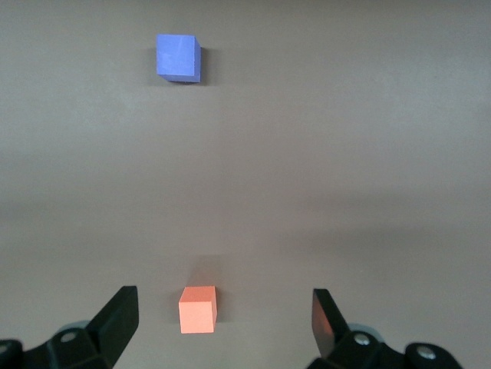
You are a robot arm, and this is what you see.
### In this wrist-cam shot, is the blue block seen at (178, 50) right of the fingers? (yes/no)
No.

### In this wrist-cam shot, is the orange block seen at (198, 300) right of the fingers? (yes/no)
No.

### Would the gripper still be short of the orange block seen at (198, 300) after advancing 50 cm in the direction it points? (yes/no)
No.

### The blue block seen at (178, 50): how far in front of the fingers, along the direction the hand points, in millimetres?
326

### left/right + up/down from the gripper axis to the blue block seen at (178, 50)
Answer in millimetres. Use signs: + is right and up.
(-94, 234)

